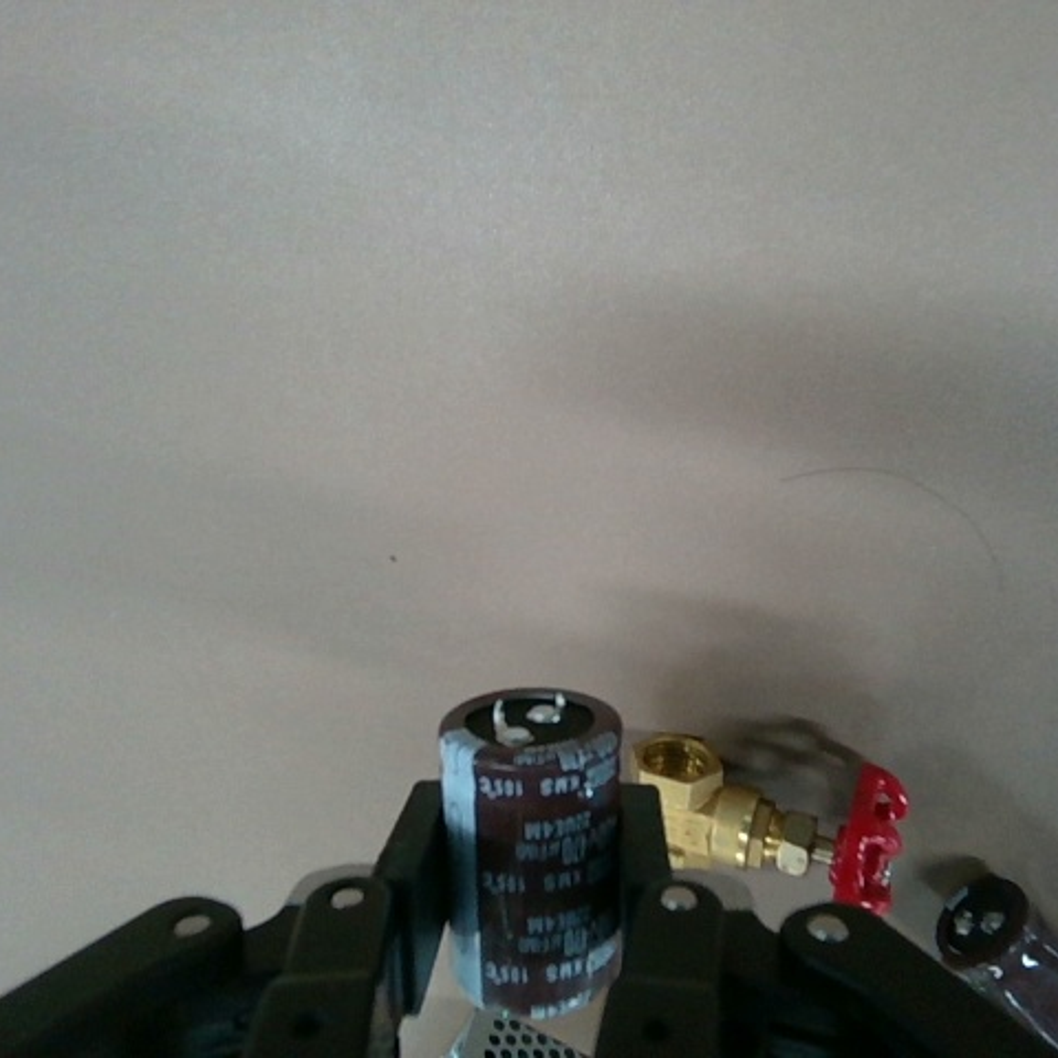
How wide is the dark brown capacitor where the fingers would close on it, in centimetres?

2.7

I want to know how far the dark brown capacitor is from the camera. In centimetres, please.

13.1

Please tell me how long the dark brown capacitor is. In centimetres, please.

5.3

